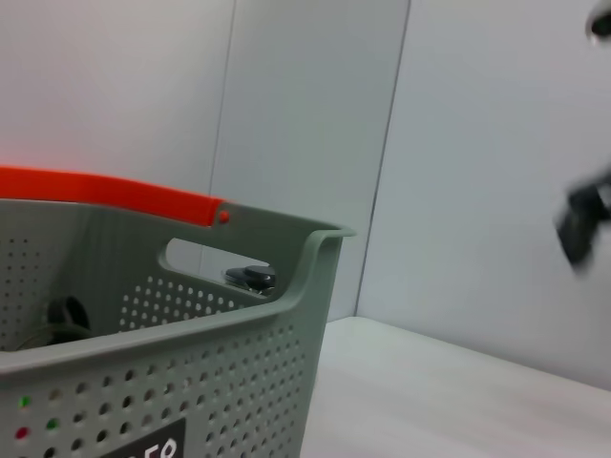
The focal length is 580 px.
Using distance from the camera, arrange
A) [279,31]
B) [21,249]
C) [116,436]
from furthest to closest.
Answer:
[279,31]
[21,249]
[116,436]

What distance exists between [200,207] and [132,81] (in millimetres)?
142

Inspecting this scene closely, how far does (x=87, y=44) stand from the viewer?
1.521ft

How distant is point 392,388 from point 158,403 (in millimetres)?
467

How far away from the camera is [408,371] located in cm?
72.1

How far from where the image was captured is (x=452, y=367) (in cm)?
76.6

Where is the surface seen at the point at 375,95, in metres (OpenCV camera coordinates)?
(0.114, -0.205, 0.870)

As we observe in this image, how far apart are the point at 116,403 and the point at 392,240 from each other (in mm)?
752

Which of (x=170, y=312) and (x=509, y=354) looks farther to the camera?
(x=509, y=354)

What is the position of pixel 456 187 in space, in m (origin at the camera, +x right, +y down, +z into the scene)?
(0.238, -0.069, 0.881)

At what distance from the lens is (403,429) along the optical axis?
552 mm

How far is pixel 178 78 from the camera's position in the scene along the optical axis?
0.546 meters

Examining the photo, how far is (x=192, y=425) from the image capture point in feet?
0.830

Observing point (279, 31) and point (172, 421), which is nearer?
point (172, 421)

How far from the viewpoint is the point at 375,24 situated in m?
0.823

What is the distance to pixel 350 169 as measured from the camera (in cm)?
85.4

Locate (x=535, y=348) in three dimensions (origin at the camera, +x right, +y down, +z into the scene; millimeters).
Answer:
(337, 166, 839)

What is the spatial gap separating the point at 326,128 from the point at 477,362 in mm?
383

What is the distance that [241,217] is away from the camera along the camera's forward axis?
427 mm

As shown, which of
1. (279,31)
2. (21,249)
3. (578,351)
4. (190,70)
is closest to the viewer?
(21,249)

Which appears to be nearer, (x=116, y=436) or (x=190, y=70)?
(x=116, y=436)

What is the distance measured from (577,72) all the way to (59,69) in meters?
0.667

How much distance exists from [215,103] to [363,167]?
348 mm
